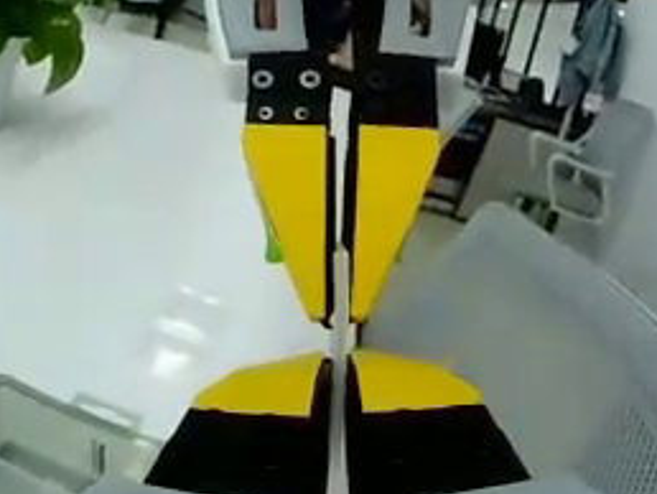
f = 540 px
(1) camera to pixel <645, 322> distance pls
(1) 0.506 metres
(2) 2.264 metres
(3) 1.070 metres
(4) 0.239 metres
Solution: (4) 0.239 metres
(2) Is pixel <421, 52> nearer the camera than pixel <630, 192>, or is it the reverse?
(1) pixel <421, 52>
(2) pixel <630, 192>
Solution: (1) pixel <421, 52>
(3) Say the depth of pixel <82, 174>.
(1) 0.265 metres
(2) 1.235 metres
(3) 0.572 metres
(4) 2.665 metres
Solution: (3) 0.572 metres
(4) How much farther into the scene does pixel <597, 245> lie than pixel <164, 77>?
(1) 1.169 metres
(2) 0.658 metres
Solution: (1) 1.169 metres
